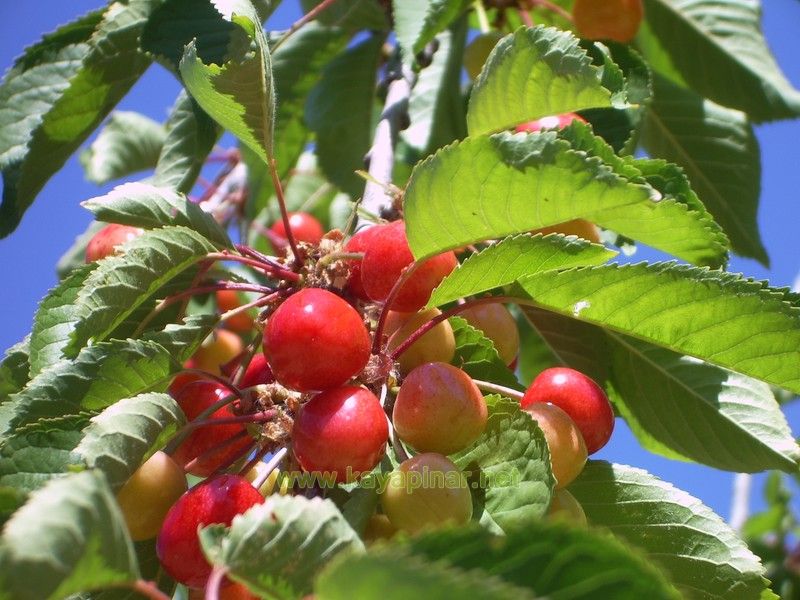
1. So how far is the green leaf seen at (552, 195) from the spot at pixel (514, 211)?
0.4in
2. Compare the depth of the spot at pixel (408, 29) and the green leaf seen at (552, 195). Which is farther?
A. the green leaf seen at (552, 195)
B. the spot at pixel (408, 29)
B. the spot at pixel (408, 29)
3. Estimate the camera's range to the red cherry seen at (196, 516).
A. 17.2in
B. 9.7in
B. 9.7in
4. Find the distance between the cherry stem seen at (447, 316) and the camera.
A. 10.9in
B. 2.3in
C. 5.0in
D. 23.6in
A. 10.9in
